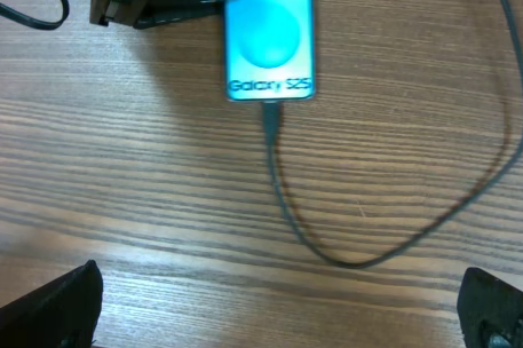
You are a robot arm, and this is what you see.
> vertical offset of the phone @ 269,17 from the tool axis in the gripper frame?
4.4 cm up
> Find the left/right offset of the phone @ 269,17 relative to the tips of the gripper.
1.0 cm to the left
> Need depth of the phone @ 269,17 from the camera.
28.8 cm
